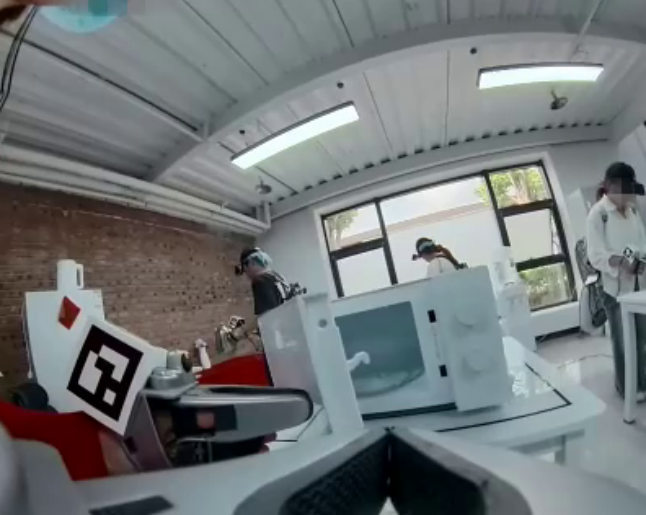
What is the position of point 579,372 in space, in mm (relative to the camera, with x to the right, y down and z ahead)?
(2203, 925, 1238)

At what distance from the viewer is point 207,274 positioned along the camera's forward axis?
322.6 centimetres

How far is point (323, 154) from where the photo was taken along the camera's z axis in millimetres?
3035

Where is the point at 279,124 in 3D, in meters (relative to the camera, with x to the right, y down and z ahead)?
(-0.461, -1.310, 2.444)

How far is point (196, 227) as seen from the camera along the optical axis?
327.6cm

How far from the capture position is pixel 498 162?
112.79 inches

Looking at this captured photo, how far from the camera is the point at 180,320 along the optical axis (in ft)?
8.72

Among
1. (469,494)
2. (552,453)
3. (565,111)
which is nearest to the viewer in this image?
(469,494)

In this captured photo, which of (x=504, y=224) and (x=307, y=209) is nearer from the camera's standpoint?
(x=504, y=224)

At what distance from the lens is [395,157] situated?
325.6cm

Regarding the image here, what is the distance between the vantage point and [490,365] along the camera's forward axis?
0.984 ft

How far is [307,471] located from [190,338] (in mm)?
3136

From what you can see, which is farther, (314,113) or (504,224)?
(504,224)

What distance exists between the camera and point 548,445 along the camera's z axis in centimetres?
19.2

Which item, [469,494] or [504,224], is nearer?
[469,494]

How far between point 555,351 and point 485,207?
84.53 inches

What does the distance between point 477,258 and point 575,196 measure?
1539 millimetres

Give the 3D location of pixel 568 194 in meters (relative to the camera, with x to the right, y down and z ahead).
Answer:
(3.167, -1.051, 2.313)

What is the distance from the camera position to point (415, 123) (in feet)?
8.48

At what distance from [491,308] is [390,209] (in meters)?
3.43

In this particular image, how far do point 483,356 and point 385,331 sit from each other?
0.18m

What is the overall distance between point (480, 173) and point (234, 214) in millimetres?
3489

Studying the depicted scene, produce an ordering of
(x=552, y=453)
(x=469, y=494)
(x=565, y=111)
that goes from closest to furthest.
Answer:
(x=469, y=494) → (x=552, y=453) → (x=565, y=111)
